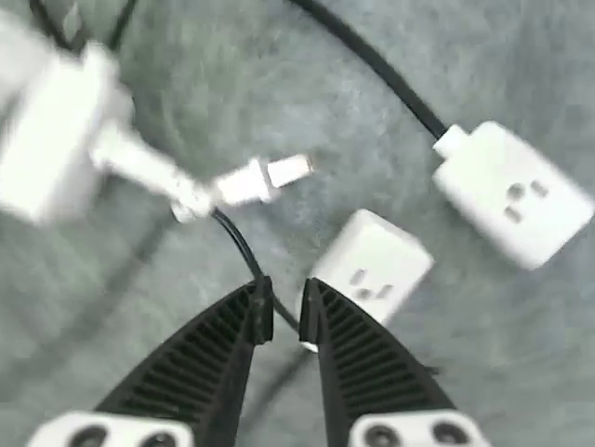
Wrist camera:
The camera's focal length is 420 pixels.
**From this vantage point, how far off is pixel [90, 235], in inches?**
Somewhere near 6.5 in.

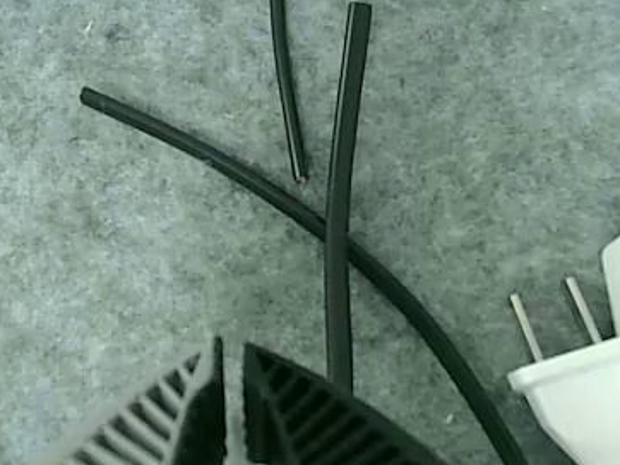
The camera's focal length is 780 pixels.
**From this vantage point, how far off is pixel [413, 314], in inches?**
Somewhere near 6.1 in.

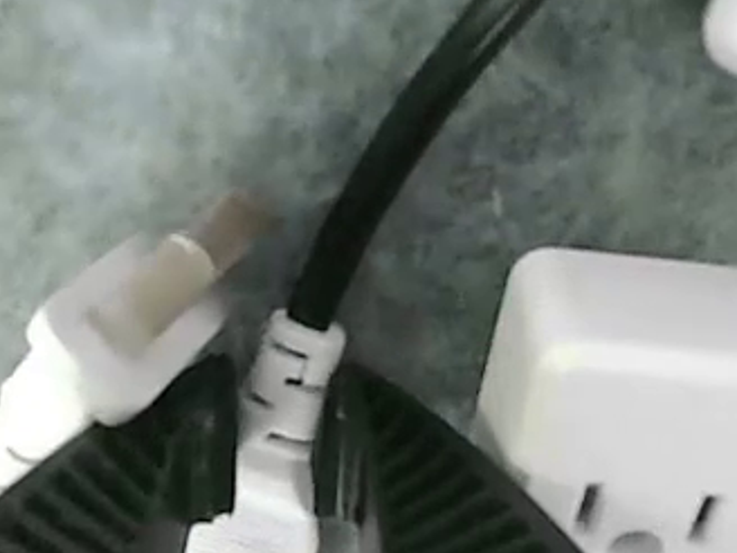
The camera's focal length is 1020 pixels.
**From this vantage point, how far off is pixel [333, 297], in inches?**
Somewhere near 4.8 in.

